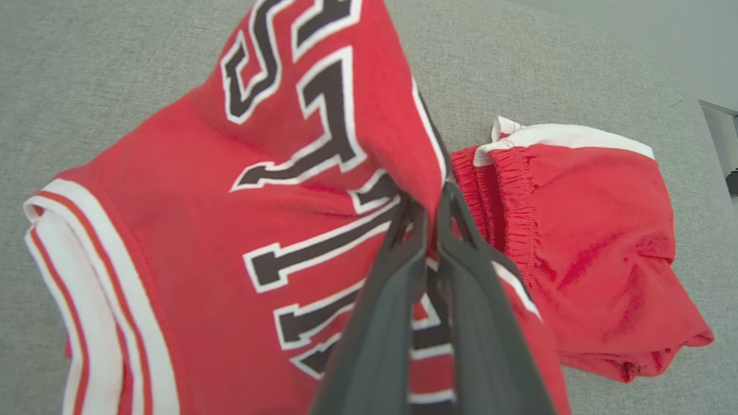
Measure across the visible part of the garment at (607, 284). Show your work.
Physical size ≈ 17.0 cm
Edges: (536, 125), (649, 376)
Apparent size = sqrt((649 - 536)^2 + (376 - 125)^2) = 275 px
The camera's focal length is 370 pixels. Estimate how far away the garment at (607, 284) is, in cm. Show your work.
Distance from the camera = focal length * physical size / apparent size = 370 * 17.0 / 275 = 22.9 cm
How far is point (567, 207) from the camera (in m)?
0.231
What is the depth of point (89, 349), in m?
0.144
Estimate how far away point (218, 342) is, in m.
0.125
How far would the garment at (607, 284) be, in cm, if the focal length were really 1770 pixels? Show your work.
Distance from the camera = focal length * physical size / apparent size = 1770 * 17.0 / 275 = 109.4 cm
